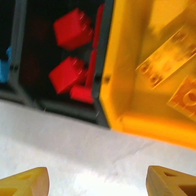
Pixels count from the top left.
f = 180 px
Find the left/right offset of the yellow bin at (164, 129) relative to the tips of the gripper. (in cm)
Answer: 6.7 right
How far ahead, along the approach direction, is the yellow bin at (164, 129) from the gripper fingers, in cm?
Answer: 8.1
